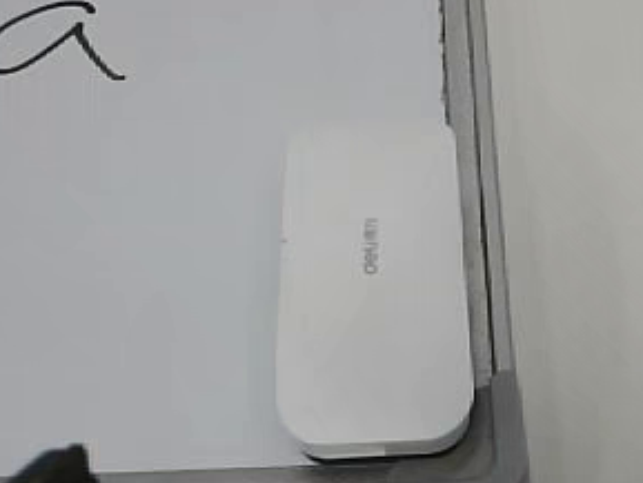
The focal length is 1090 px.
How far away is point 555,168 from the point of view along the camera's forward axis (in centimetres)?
41.1

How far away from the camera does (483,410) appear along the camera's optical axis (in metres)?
0.341

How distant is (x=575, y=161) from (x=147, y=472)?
0.194 metres

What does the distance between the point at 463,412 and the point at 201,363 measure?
0.096 metres

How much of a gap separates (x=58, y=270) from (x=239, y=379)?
8.7 cm

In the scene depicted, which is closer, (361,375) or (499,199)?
(361,375)

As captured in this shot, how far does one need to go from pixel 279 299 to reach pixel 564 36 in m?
0.178

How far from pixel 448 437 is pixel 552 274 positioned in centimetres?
8.6

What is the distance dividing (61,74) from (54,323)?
127mm

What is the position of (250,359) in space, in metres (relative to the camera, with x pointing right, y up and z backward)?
(-0.024, -0.040, -0.372)

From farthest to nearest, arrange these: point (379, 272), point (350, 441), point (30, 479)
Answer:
point (379, 272) → point (350, 441) → point (30, 479)

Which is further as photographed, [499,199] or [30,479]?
[499,199]

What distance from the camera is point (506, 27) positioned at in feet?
1.508

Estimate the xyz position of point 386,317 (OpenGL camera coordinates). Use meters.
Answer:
(0.022, -0.025, -0.365)

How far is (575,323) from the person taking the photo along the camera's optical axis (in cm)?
36.9

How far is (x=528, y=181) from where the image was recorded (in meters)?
0.409

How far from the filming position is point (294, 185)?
40.1 cm

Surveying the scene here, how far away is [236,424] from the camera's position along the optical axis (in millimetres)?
358

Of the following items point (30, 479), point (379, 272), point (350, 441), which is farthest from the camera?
point (379, 272)

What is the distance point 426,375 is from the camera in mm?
344

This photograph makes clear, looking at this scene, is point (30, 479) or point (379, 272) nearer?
point (30, 479)

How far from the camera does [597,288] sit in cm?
37.7

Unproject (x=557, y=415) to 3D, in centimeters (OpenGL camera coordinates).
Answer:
(7.7, -5.7, -35.0)
